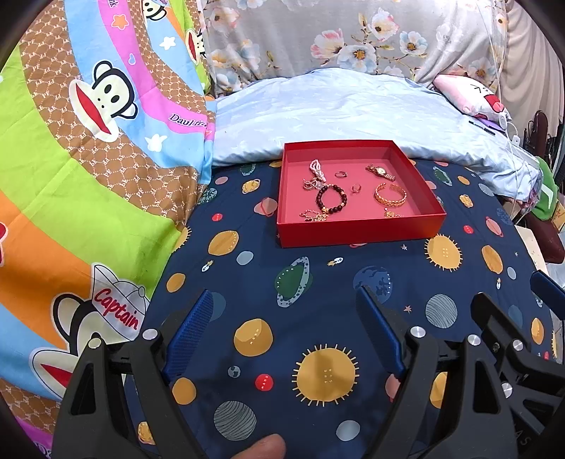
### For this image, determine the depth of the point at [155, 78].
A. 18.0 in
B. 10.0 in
A

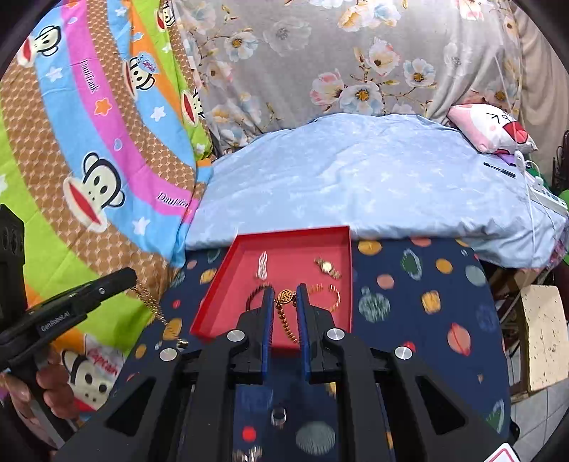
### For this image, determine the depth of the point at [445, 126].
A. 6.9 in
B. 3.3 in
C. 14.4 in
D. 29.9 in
D

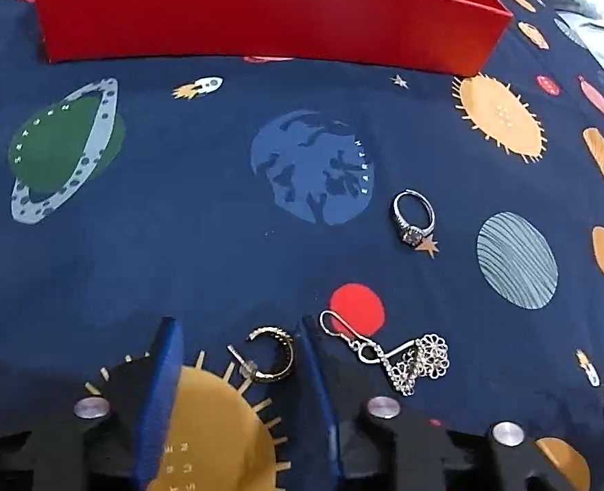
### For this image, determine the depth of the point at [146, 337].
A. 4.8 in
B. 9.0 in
A

